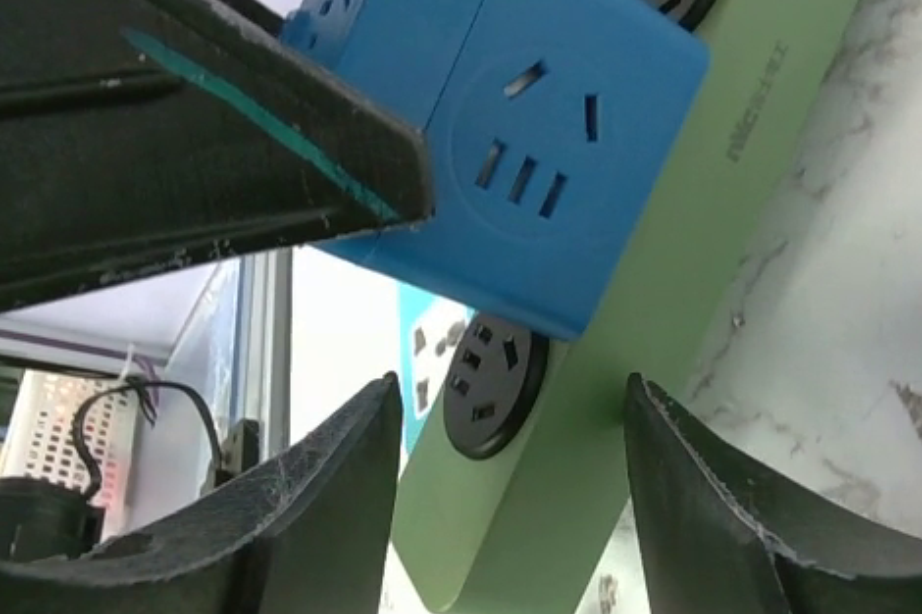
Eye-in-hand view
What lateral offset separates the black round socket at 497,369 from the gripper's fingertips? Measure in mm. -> My estimate is 3 mm left.
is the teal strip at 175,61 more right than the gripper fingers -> no
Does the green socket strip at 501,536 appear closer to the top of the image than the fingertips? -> No.
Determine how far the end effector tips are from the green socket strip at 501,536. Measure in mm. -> I estimate 27 mm.
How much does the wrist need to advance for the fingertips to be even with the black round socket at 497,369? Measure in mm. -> 8 mm more.
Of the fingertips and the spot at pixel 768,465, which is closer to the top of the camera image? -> The fingertips are nearer the top of the camera image than the spot at pixel 768,465.
